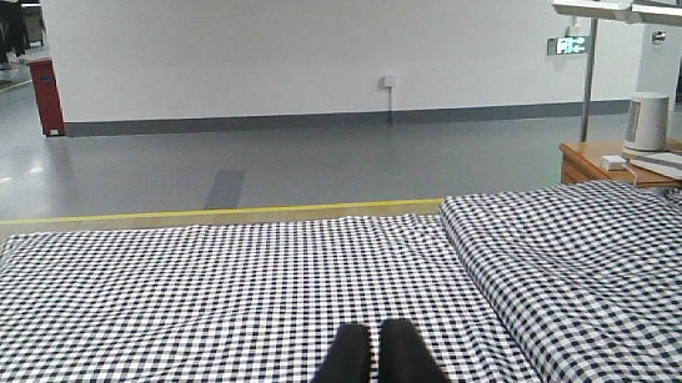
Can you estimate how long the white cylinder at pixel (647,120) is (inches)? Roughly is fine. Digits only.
7
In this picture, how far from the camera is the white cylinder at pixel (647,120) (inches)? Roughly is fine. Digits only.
75
